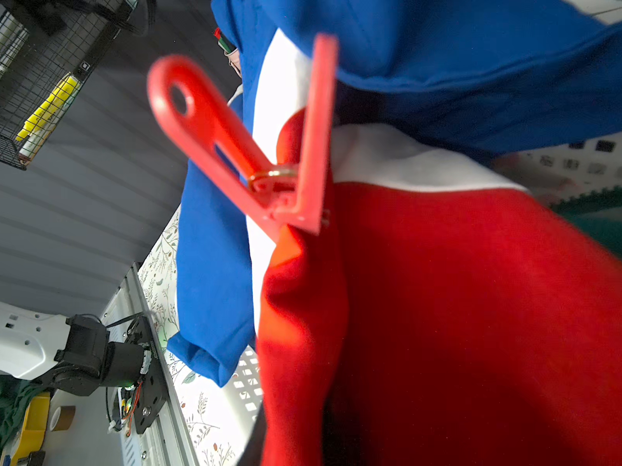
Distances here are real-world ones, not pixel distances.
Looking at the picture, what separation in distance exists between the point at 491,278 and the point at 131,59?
2.364ft

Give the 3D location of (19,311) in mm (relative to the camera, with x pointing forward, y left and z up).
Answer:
(315, 371, -94)

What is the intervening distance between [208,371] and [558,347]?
0.677 feet

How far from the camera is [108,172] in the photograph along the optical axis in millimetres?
571

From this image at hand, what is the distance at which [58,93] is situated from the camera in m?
0.377

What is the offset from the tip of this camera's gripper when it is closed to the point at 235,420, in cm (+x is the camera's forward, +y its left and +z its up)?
(20.8, 8.5, -15.5)

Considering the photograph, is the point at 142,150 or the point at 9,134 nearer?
the point at 9,134

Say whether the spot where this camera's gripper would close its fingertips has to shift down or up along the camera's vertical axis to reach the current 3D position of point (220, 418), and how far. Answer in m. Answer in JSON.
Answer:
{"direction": "down", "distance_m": 0.163}

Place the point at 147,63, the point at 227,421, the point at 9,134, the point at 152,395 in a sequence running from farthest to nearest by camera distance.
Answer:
the point at 147,63
the point at 9,134
the point at 152,395
the point at 227,421

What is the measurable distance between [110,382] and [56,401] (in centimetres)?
38.6

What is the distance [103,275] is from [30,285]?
0.132 meters

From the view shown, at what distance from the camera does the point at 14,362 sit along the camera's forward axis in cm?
30.4

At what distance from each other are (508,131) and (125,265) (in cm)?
79.9

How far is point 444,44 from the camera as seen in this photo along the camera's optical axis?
0.076 metres

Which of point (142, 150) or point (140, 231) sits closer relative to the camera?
point (142, 150)

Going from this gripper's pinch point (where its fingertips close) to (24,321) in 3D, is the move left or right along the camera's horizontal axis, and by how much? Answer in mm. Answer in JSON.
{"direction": "left", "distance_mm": 359}

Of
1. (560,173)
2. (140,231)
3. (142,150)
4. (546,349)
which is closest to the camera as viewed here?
(546,349)

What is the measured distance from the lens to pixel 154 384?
0.404 metres

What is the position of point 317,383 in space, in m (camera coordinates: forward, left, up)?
(0.062, -0.001, -0.033)

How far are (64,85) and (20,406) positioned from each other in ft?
2.275

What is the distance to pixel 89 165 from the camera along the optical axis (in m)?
0.547

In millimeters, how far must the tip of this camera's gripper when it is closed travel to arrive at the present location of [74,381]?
441

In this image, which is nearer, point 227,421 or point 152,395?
point 227,421

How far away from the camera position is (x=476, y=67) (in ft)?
0.240

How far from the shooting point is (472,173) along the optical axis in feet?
0.275

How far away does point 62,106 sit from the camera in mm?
389

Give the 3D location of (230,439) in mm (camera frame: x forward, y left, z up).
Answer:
(299, 92, -220)
